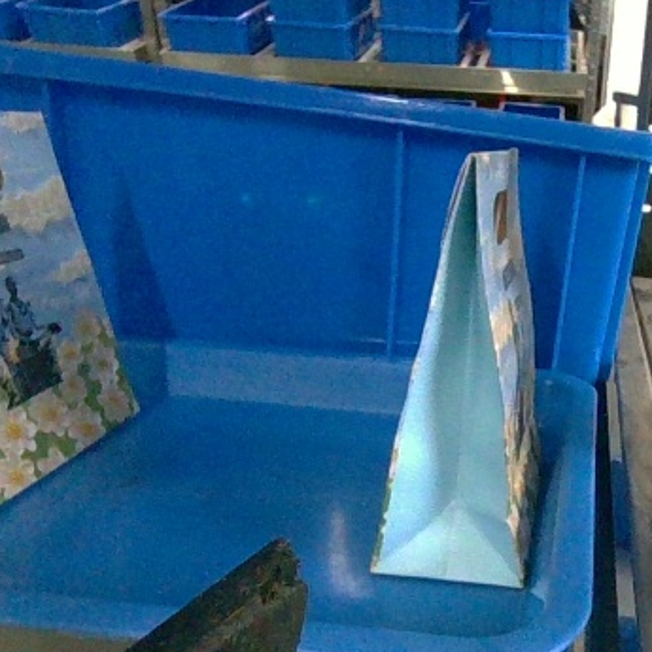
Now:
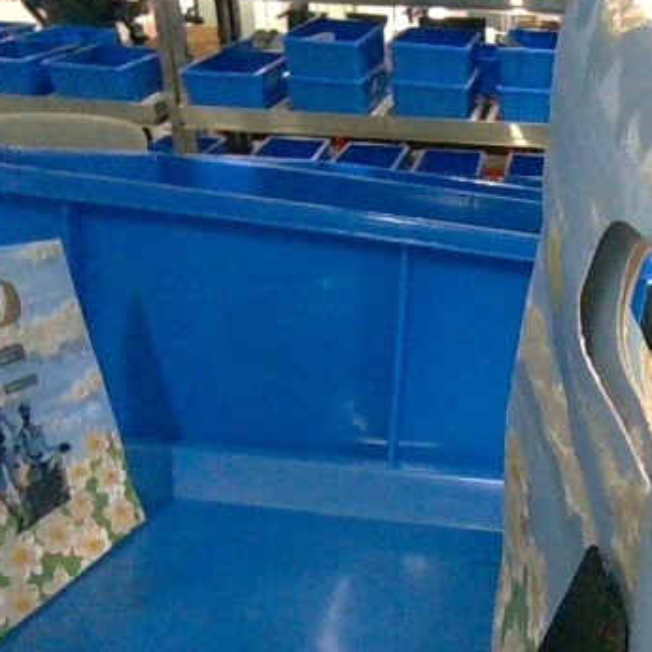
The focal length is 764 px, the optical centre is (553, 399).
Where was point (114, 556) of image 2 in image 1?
[108, 443]
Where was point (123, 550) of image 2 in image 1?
[118, 438]
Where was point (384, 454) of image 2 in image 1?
[382, 352]
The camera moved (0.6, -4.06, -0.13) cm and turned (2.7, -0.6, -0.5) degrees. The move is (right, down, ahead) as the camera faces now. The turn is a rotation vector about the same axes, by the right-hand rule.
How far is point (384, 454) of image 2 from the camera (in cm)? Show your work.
In image 1: (382, 352)
Lens distortion: small
Corrected for the turn = (382, 352) rotated by (-2.7, 0.6, 0.5) degrees = (391, 387)
Parallax in y = 387 - 454 = -67 px
Pixels from centre = 387 - 399 = -12 px
Depth = (focal length * move down - pixels from centre * move ahead) / parallax = (764 * (-4.06) - (-12) * (-0.13)) / (-67) = (-3101.84 - 1.56) / (-67) = -3103.4 / (-67) = 46.3 cm
